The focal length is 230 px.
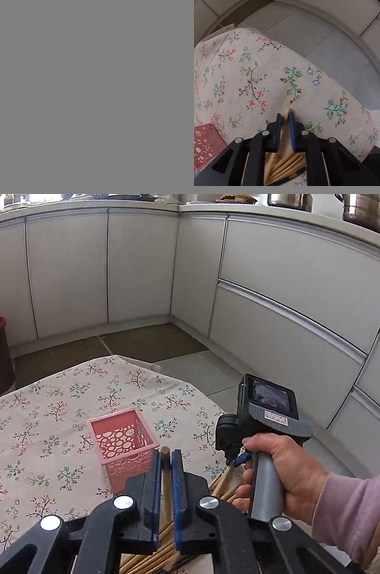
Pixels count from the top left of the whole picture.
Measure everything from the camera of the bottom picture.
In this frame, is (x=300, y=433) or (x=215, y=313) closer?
(x=300, y=433)

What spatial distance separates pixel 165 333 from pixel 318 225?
103.8 centimetres

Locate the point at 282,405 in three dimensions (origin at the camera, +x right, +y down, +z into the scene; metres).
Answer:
(0.120, 0.026, 0.285)

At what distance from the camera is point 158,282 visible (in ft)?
4.170

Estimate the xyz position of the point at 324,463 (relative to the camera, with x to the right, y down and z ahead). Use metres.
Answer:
(0.513, 0.286, 0.740)

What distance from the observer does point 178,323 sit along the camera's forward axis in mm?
1448

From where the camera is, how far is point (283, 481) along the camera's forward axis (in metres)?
0.191

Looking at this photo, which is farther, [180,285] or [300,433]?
[180,285]

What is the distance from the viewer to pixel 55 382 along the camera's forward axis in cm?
48.1

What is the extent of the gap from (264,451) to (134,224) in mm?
1219

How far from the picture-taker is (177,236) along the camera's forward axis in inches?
45.15

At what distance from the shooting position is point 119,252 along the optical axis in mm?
1032

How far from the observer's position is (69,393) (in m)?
0.468

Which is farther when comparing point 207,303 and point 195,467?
point 207,303

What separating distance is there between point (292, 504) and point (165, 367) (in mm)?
962

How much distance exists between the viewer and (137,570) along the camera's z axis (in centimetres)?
22.3

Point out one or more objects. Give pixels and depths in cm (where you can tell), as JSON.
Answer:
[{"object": "black frying pan", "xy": [145, 194]}, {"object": "floral tablecloth", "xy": [24, 455], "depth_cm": 33.0}, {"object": "steel stockpot", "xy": [371, 205]}]

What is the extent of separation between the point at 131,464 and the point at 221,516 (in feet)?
0.786
